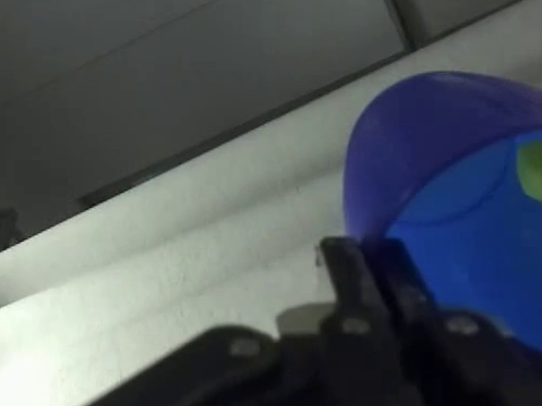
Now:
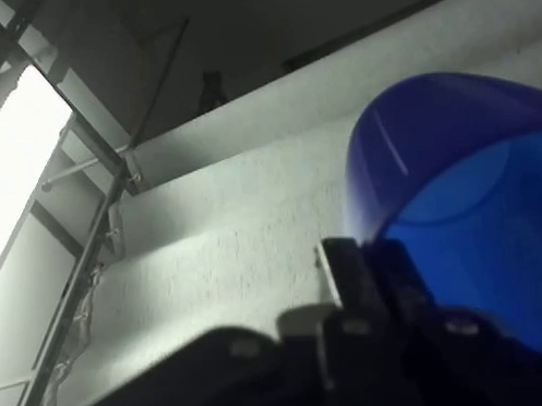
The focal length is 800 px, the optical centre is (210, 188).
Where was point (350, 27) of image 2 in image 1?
[144, 164]
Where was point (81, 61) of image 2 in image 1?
out of view
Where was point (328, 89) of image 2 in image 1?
[126, 225]
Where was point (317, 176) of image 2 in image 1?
[117, 313]
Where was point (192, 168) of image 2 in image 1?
out of view
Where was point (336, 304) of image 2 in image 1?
on the gripper
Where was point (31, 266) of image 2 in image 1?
out of view
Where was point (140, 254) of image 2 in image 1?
out of view
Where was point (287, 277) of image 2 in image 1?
out of view
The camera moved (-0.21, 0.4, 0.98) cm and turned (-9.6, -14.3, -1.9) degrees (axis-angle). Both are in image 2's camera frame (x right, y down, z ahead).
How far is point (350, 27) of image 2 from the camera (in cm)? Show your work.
In image 1: (144, 164)
Lens distortion: small
Without the rotation = (144, 164) rotated by (9.6, 14.3, 1.9) degrees = (349, 27)
Shift in x = 349 - 350 = -1 px, too small to triangulate
Depth ~ 329.1 cm
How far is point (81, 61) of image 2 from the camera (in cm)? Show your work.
In image 1: out of view, so can't triangulate
Depth ~ 254.3 cm
